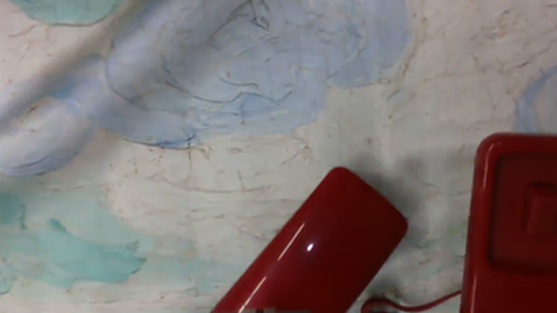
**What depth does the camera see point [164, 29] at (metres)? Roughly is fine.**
Around 0.29 metres.

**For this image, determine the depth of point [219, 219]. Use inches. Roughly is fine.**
Looks like 12 inches.

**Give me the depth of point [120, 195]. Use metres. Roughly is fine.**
Estimated at 0.31 metres.

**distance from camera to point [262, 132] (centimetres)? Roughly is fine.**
Roughly 30 centimetres from the viewpoint.

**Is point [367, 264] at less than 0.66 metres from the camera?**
yes

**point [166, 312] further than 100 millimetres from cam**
yes

